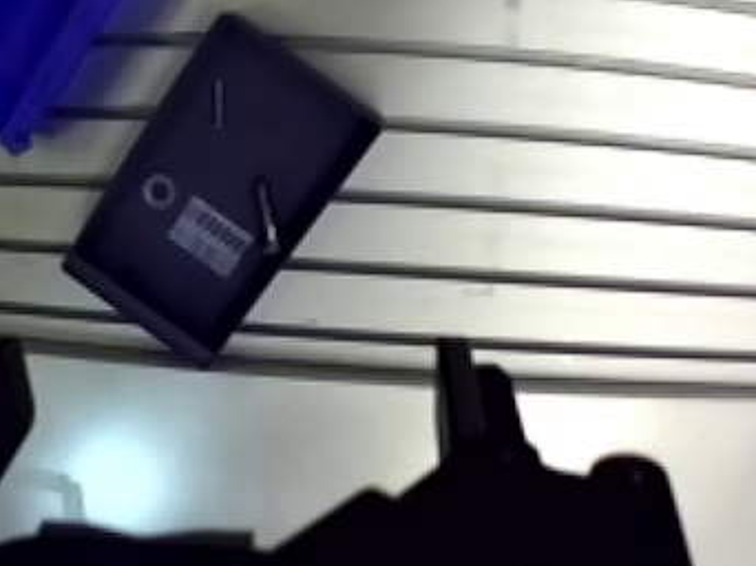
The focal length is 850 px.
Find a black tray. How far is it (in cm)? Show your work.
Position in the image: (166, 255)
Edges: (128, 317), (305, 64)
Span in the image = √((305 − 128)² + (317 − 64)²) = 309 px
Real span ≈ 20.9 cm
Distance = focal length × real span ÷ span in the image = 850 × 20.9 ÷ 309 = 57.5 cm
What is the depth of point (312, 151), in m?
0.550
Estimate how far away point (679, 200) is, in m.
0.554
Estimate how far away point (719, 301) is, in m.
0.575
